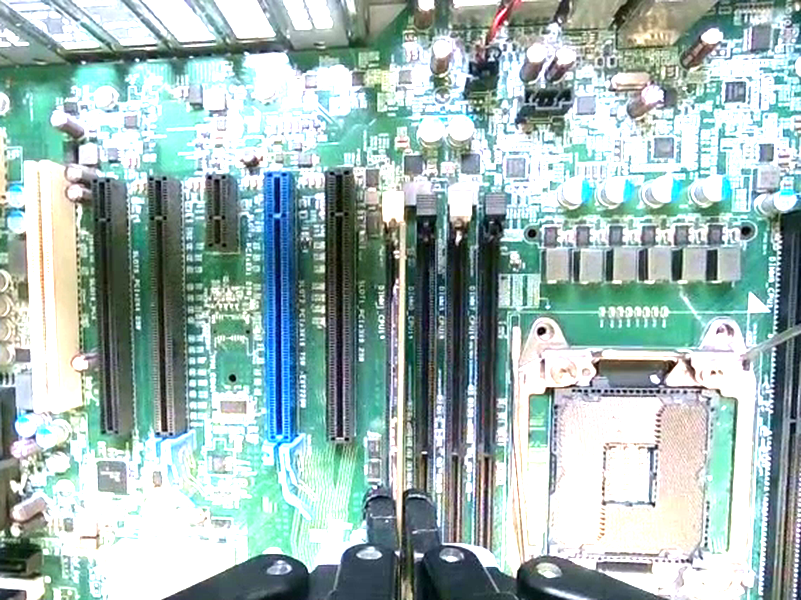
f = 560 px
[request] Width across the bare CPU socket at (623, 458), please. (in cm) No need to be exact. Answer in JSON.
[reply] {"result_cm": 5}
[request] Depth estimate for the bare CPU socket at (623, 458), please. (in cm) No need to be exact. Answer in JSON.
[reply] {"result_cm": 18}
